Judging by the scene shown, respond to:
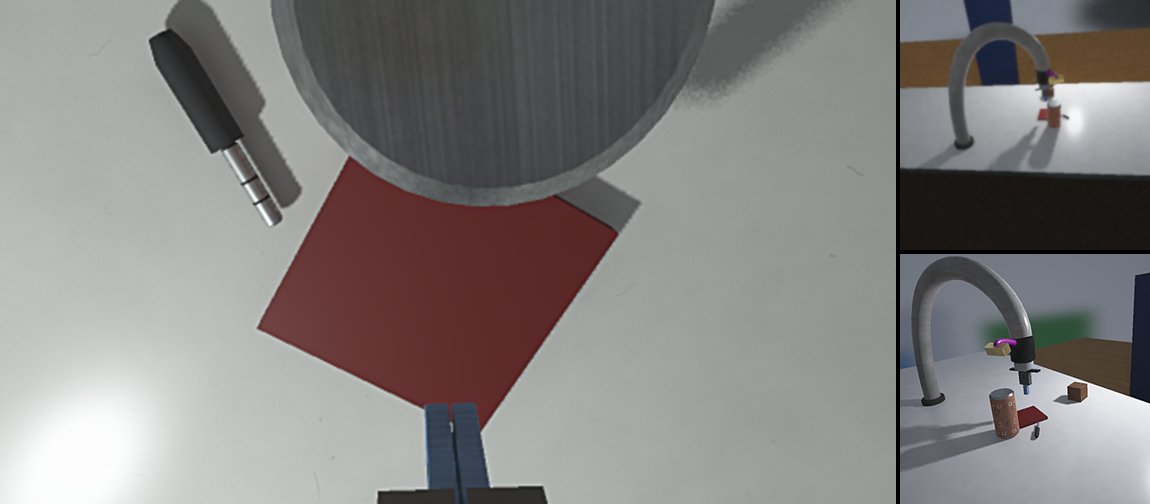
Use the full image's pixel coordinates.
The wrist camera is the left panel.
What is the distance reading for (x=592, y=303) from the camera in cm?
24.8

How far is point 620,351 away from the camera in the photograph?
0.255 meters

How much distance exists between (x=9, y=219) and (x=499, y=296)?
0.171 metres

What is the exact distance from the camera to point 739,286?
0.249 meters

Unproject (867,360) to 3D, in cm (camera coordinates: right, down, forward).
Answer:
(15.9, 4.1, 26.2)

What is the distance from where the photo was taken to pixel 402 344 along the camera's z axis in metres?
0.240

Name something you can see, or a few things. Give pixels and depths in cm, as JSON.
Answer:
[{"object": "can", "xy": [489, 63], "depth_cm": 9.9}, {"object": "tile", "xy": [432, 288], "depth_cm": 23.3}, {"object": "plug", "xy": [209, 115], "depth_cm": 20.6}]

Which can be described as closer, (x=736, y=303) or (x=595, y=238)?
(x=595, y=238)

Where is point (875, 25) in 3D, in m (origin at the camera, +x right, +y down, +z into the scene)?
(0.136, -0.072, 0.220)

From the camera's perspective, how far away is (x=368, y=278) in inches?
9.07

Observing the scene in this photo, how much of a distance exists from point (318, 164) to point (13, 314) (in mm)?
125

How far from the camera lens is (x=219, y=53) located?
0.211m

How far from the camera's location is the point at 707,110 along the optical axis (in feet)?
0.743

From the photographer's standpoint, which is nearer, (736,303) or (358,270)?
(358,270)

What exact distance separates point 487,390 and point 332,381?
0.190 ft

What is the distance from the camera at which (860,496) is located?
284mm

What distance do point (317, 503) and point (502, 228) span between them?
0.139 meters

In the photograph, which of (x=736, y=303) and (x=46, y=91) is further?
(x=736, y=303)
